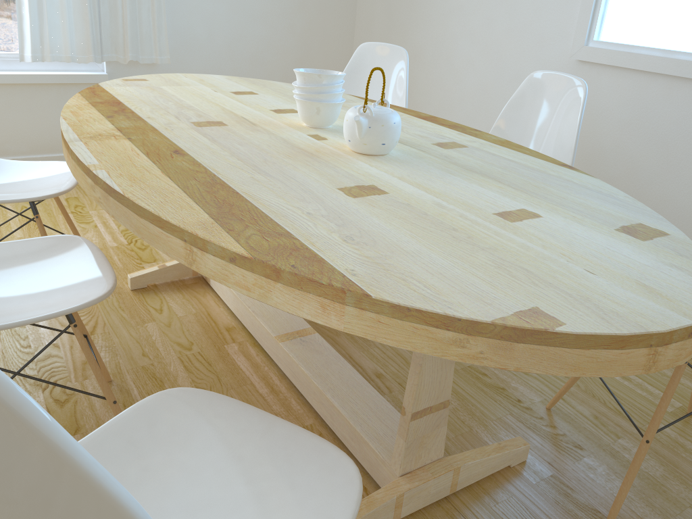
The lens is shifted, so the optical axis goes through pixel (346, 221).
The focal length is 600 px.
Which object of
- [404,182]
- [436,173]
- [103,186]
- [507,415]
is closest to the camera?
[103,186]

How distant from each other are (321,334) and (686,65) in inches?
68.9

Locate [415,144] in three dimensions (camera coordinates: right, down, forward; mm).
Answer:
(191, -214, 1650)

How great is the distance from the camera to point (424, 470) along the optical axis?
137 centimetres

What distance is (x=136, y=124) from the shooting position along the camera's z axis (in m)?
1.59

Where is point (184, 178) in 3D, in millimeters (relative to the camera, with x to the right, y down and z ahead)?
(-324, -88, 1204)

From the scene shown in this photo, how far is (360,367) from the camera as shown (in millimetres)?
1890

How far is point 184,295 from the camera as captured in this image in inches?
87.5

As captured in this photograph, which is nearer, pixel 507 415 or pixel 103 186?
pixel 103 186

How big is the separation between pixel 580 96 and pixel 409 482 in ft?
4.53

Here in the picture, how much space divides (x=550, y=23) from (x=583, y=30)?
234mm

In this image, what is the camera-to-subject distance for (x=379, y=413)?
1.55 metres

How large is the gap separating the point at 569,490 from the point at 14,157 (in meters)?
3.24

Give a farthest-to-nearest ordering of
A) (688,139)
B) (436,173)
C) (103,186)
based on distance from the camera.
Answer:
1. (688,139)
2. (436,173)
3. (103,186)

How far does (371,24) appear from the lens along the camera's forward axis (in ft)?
13.4

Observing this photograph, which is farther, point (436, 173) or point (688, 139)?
point (688, 139)

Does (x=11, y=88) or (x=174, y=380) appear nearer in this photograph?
(x=174, y=380)

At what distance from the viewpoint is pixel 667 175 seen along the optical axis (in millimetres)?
2501

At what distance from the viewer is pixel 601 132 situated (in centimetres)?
273

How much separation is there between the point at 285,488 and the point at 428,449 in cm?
63

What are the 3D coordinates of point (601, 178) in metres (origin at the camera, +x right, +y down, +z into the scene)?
(1.18, -0.20, 2.76)

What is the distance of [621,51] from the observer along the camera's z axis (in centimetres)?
255

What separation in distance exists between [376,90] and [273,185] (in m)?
1.64
